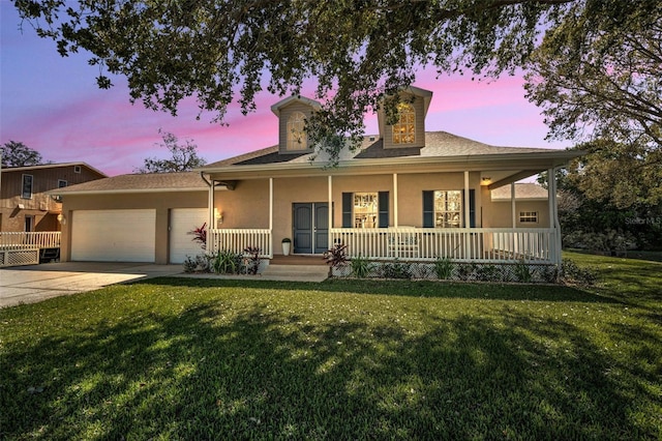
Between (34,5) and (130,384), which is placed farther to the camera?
(34,5)

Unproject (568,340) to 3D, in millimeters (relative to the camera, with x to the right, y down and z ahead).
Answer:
(3056, 1538, 3982)

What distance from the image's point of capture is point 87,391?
275 centimetres

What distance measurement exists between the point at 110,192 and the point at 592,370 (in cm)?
1612

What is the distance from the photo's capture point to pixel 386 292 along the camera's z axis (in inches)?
275

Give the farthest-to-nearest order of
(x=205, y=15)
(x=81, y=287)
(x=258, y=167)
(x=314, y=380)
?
1. (x=258, y=167)
2. (x=81, y=287)
3. (x=205, y=15)
4. (x=314, y=380)

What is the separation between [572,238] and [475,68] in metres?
21.7

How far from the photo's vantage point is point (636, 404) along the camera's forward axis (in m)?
2.57

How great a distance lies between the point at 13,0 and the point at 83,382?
5.21 metres

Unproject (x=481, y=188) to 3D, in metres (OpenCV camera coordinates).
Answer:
(5.54, -1.16, 11.38)

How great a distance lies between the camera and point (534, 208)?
833 inches

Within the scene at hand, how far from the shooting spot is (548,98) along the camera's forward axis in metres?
12.6

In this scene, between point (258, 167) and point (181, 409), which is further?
point (258, 167)

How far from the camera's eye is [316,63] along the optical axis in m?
6.51

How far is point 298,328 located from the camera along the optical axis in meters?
4.47

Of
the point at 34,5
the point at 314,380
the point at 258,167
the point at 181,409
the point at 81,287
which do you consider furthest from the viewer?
the point at 258,167

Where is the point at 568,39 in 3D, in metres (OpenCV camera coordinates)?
(5.25, -3.99, 6.84)

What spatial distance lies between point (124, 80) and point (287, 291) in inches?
203

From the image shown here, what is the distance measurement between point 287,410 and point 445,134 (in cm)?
1216

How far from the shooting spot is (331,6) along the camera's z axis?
5340 mm

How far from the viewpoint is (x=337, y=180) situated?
11.4 metres

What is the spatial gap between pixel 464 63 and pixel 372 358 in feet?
22.0

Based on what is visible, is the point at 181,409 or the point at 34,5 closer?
the point at 181,409
